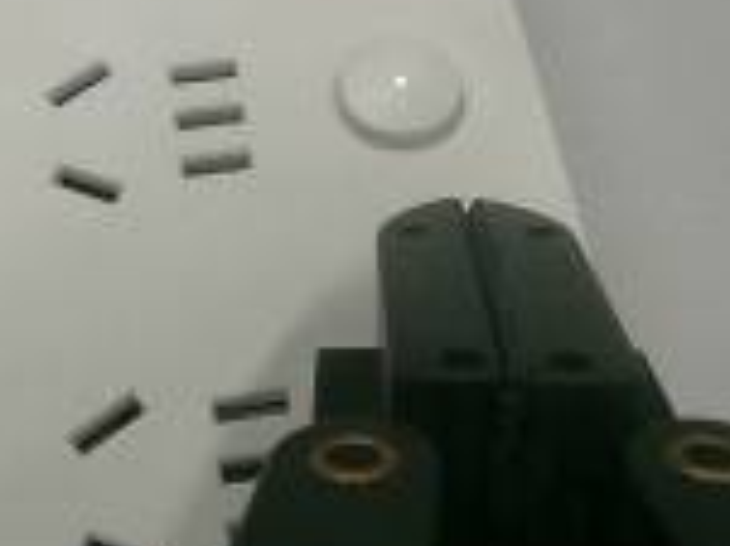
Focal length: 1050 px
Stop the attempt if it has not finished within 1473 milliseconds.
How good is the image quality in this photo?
The photo is dim and rather blurry, with soft edges and little fine detail.
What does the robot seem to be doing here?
It seems to be moving its closed gripper near a round white button, perhaps to press it.
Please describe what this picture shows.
A dark gripper with its fingers together is over a white panel that has slots like those of power sockets and a round white button, with a plain grey surface to the right.
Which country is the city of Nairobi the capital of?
Nairobi is the capital of Kenya.
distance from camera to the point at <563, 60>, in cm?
16.7cm
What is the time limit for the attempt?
1473 milliseconds
